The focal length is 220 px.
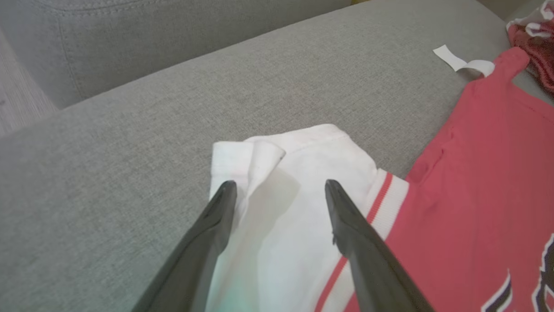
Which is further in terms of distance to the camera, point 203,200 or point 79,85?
point 79,85

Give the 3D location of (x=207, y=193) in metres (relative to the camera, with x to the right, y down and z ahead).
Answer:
(-0.038, 0.021, 0.122)

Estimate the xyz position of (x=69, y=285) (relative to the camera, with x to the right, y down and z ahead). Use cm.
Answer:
(-9.2, 5.7, 9.1)

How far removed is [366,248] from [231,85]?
0.142 meters

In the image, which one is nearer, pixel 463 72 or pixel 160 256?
pixel 160 256

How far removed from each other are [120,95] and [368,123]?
181mm

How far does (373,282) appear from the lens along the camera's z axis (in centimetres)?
6.0

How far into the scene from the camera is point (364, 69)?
199 mm

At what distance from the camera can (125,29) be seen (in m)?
0.232

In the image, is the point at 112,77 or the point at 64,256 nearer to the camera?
the point at 64,256

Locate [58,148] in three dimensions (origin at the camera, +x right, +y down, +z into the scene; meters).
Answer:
(-0.126, -0.004, 0.124)

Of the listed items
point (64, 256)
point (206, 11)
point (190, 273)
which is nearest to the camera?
point (190, 273)

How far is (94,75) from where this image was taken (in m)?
0.243

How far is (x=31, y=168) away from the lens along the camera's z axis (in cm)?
11.5

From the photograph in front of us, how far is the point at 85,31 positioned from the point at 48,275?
0.761 feet

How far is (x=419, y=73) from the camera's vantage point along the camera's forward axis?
21.3 centimetres

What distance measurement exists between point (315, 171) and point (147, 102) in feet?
0.397

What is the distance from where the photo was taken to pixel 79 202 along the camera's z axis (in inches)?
4.28

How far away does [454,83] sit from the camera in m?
0.219

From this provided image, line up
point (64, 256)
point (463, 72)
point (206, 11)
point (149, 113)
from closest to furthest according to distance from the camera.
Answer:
1. point (64, 256)
2. point (149, 113)
3. point (463, 72)
4. point (206, 11)

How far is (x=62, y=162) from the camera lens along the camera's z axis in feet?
0.390

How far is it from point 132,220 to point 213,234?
62mm

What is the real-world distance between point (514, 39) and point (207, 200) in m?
0.412
